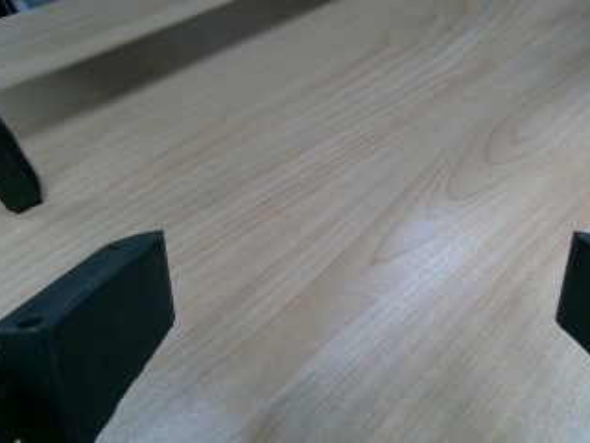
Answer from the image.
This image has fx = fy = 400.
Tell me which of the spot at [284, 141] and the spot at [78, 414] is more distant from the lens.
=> spot at [284, 141]
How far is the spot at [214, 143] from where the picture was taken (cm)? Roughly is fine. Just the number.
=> 21
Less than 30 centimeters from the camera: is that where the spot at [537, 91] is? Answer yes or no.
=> yes
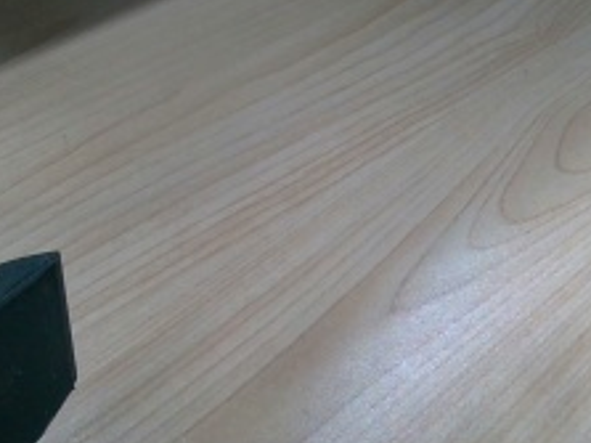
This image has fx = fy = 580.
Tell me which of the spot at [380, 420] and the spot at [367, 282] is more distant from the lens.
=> spot at [367, 282]
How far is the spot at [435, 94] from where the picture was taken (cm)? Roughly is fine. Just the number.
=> 22
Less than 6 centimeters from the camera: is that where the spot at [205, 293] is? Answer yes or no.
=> no
